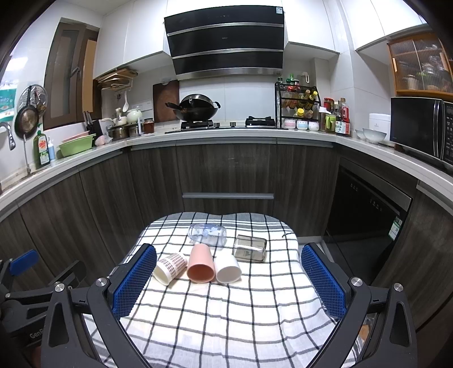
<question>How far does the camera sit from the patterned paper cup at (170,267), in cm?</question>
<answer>41.2 cm</answer>
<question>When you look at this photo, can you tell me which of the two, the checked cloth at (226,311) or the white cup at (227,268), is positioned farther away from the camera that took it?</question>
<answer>The white cup</answer>
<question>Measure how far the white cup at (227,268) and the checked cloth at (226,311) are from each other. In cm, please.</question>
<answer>11.2 cm</answer>
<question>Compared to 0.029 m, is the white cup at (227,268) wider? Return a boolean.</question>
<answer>True</answer>
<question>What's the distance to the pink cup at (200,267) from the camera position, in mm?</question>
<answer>445 mm</answer>
